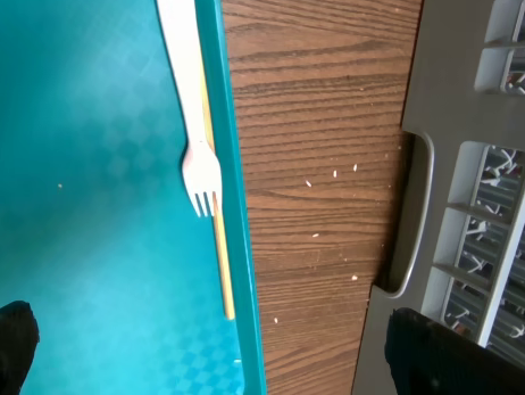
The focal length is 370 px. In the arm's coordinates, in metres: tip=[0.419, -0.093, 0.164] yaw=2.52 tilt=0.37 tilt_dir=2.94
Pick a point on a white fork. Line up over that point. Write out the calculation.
White fork: pixel (180, 6)
Spot straight below the gripper: (127, 170)
Offset right in the picture ≈ 0.035 m
Offset up in the picture ≈ 0.099 m
Picture right, in the arm's axes = (cos(yaw), sin(yaw)) = (cos(2.52), sin(2.52)) = (-0.813, 0.582)
Picture up, in the arm's axes = (-sin(yaw), cos(yaw)) = (-0.582, -0.813)
Move = offset right · picture right + offset up · picture up = 0.035 · (-0.813, 0.582) + 0.099 · (-0.582, -0.813) = (-0.086, -0.060) m
New position = tip + move = (0.419, -0.093) + (-0.086, -0.060) = (0.333, -0.153) m
Distance to move = √((-0.086)² + (-0.060)²) = 0.105 m
Lined up to begin with (within 0.02 m)? 0.105 ≥ 0.02, so no
